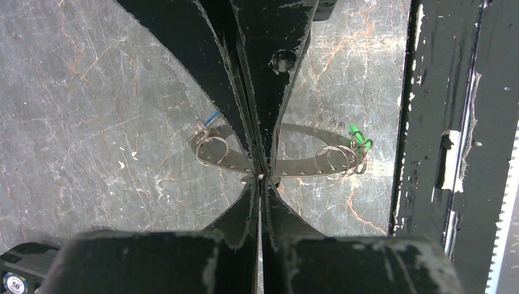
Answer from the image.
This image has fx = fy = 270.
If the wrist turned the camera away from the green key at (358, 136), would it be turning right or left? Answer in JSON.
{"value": "left"}

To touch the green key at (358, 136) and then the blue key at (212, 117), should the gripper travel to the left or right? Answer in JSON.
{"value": "left"}

